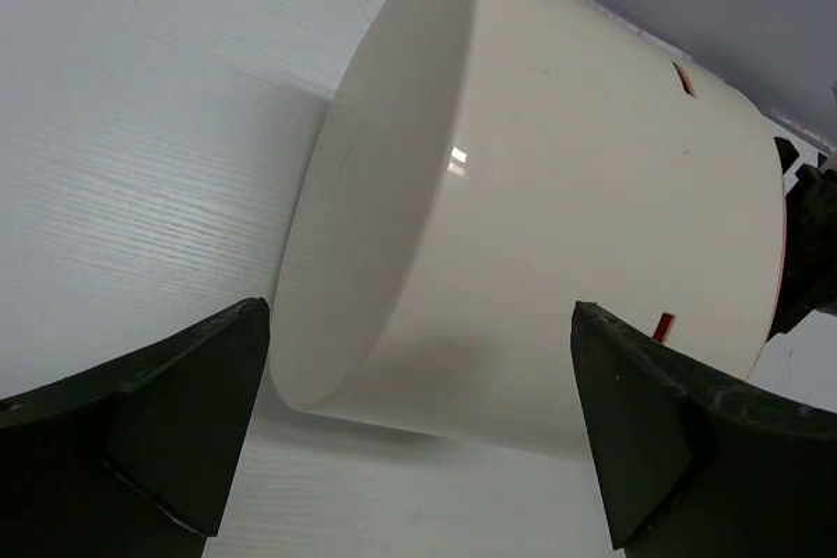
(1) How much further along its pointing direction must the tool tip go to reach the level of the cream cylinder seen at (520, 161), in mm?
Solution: Depth-wise, along the approach, the cream cylinder seen at (520, 161) lies in front of the fingers by 56mm.
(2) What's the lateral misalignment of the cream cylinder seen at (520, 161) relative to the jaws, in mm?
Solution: Laterally, the cream cylinder seen at (520, 161) lies away from the gripper tips by 33mm right.
